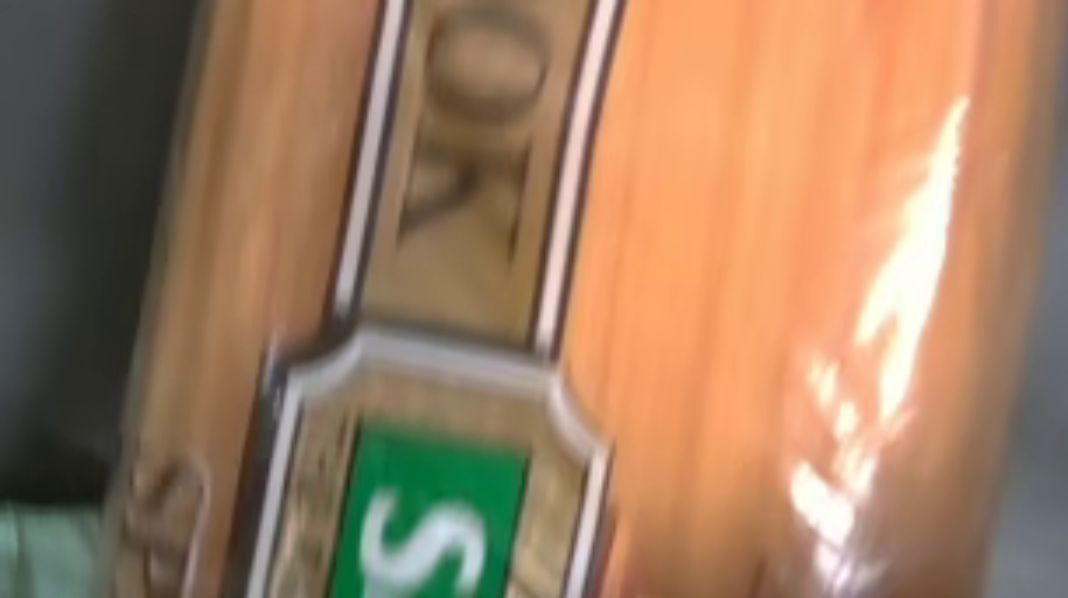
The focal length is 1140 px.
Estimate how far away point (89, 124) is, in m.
0.111
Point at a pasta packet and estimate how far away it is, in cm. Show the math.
Position in the image: (593, 295)
Edges: (165, 248), (1005, 404)
Size in pixels = √((1005 - 165)² + (404 - 248)²) = 854 px
True size ≈ 6.5 cm
Depth = focal length × true size / size in pixels = 1140 × 6.5 / 854 = 8.7 cm
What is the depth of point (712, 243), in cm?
8.2
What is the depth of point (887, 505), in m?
0.082
